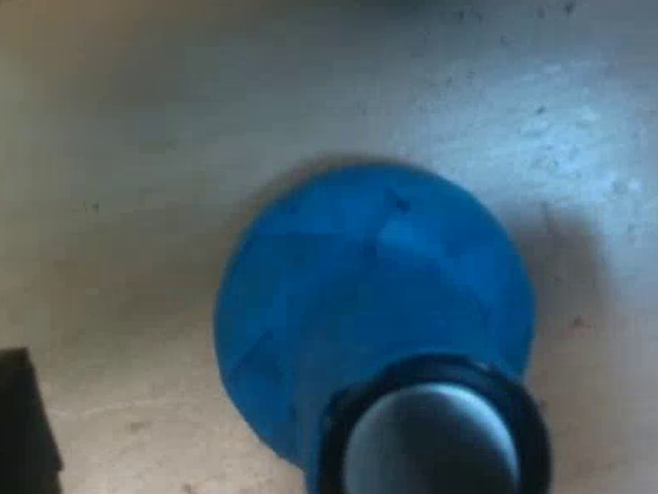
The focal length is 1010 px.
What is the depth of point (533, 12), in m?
0.170
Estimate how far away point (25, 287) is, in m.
0.164
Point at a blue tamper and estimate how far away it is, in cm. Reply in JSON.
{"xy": [374, 305], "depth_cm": 12.8}
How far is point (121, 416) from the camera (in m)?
0.167
